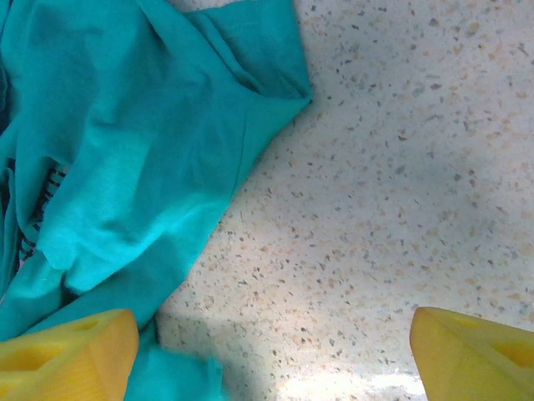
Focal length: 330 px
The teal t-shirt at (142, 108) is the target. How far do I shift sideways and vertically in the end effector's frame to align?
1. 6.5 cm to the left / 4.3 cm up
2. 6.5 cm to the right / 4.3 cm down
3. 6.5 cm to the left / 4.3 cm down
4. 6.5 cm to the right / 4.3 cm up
1.
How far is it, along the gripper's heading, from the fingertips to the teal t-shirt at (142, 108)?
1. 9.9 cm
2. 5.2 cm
1.
